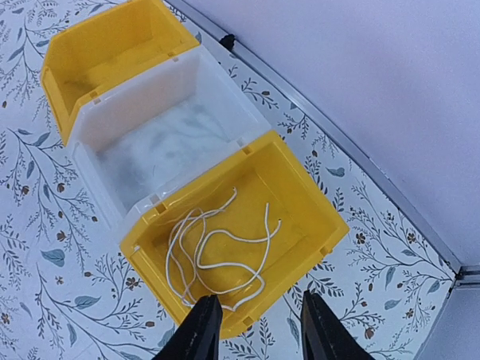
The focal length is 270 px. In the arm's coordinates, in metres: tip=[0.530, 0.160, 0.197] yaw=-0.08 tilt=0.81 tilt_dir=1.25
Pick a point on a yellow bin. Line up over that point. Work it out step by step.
Yellow bin: pixel (264, 172)
Going straight down, the gripper lands at: (217, 276)
Offset right in the image ≈ 0.049 m
Offset up in the image ≈ 0.110 m
Image right, in the arm's axes = (cos(yaw), sin(yaw)) = (cos(-0.08), sin(-0.08)) = (0.997, -0.080)
Image up, in the arm's axes = (-sin(yaw), cos(yaw)) = (0.080, 0.997)
Move = offset right * image right + offset up * image up = 0.049 * (0.997, -0.080) + 0.110 * (0.080, 0.997) = (0.058, 0.106) m
Goal = tip + move = (0.530, 0.160) + (0.058, 0.106) = (0.588, 0.266) m
Length of the move = sqrt(0.058^2 + 0.106^2) = 0.121 m
Already lined up (within 0.02 m)? 0.121 >= 0.02, so no
